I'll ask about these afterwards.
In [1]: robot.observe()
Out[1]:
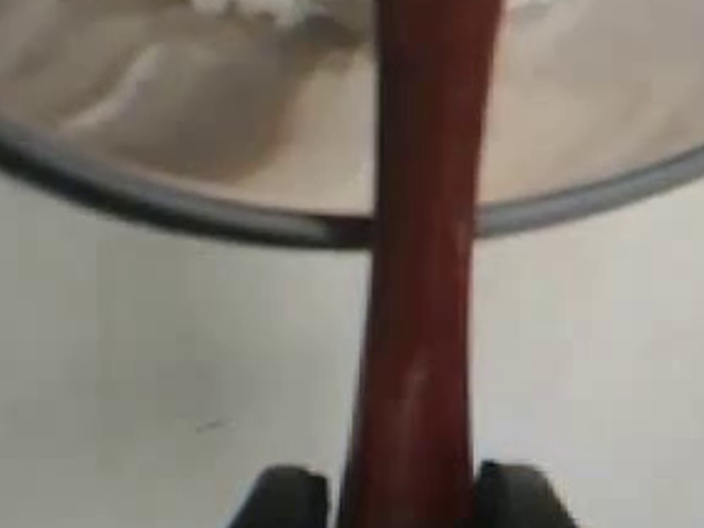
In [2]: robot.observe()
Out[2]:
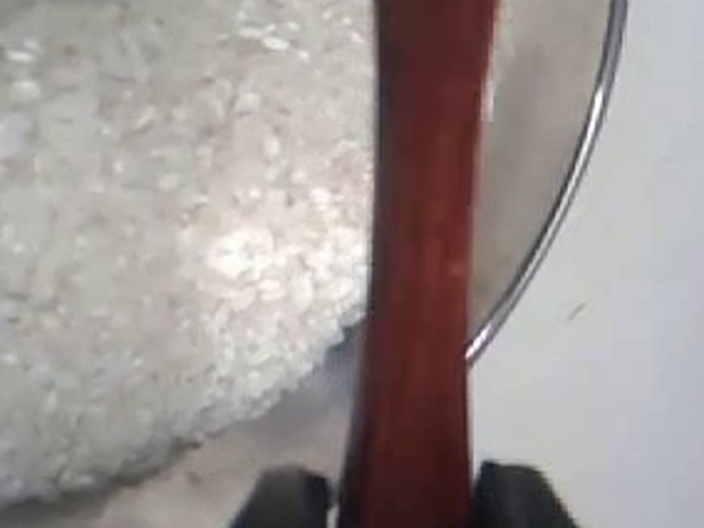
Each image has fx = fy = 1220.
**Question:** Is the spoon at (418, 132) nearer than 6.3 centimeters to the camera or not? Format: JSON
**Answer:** {"result": false}

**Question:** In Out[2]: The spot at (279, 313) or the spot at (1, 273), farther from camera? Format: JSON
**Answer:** {"result": "spot at (279, 313)"}

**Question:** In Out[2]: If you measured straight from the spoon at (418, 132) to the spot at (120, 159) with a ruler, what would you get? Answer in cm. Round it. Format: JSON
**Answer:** {"result_cm": 9}

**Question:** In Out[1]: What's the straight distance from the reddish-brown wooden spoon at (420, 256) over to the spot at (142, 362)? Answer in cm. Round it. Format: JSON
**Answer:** {"result_cm": 13}

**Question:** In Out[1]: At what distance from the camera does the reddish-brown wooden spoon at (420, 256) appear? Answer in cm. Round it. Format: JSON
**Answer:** {"result_cm": 10}

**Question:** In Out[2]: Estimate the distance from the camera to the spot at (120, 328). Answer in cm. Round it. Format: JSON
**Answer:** {"result_cm": 19}

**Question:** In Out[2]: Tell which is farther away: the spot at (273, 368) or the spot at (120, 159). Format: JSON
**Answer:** {"result": "spot at (273, 368)"}

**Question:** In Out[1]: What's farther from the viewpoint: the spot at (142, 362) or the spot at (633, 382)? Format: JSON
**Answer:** {"result": "spot at (633, 382)"}

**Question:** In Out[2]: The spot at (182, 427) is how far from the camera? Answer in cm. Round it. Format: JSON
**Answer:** {"result_cm": 20}

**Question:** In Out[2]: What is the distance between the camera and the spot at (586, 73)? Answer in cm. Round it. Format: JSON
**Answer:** {"result_cm": 20}

